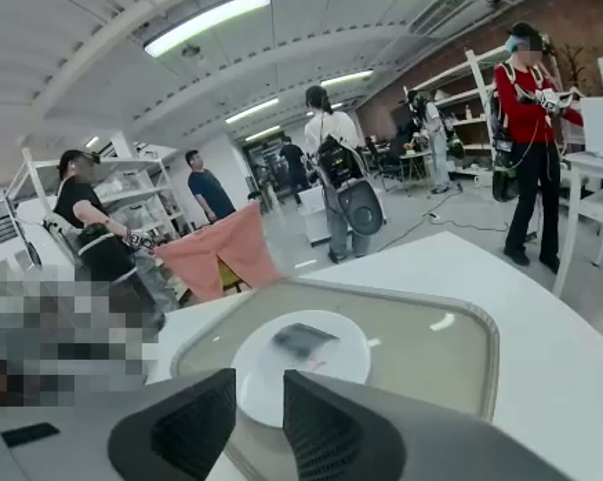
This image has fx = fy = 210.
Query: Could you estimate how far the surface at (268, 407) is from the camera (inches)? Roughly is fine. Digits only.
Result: 6
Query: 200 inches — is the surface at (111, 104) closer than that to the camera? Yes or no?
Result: yes
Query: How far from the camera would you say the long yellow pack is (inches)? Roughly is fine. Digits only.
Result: no long yellow pack in view
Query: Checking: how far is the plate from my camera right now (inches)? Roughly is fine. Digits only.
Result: 8
